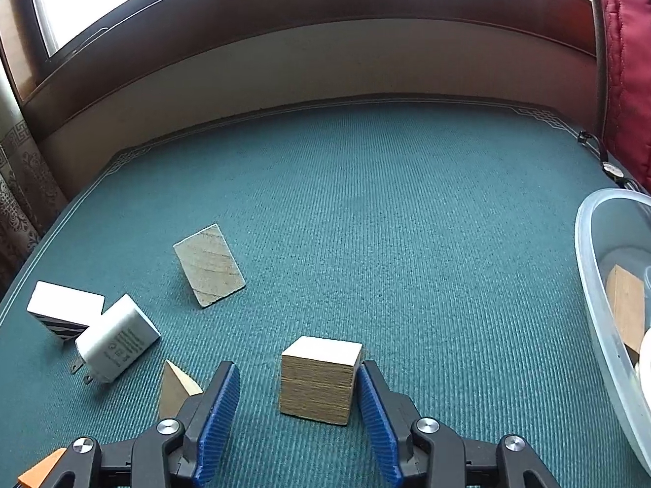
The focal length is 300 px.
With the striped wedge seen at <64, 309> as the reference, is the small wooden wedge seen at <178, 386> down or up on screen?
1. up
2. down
2. down
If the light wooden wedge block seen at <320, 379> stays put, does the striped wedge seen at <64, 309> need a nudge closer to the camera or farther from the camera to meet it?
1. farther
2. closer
2. closer
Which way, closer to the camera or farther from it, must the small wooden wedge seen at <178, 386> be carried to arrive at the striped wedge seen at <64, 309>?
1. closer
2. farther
2. farther
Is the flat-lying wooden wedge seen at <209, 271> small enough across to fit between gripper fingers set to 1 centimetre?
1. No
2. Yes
1. No
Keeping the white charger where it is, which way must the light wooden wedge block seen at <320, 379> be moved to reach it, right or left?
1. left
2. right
1. left
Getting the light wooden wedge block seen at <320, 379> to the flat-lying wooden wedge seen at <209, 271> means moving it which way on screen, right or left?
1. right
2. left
2. left
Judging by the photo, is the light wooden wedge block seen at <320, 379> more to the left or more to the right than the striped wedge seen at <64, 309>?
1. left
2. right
2. right
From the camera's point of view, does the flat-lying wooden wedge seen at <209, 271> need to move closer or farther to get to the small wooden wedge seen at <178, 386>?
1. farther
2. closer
2. closer
